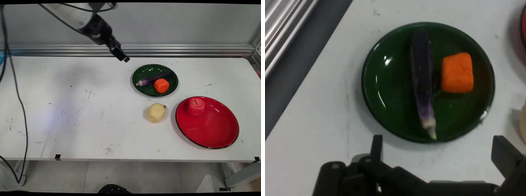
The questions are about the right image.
Could you tell me the width of the eggplant located at <423, 81>?
A: 2 cm
B: 3 cm
C: 1 cm
B
Is the breadth of the orange chunk located at <457, 72> smaller than 3 cm?
A: No
B: Yes
A
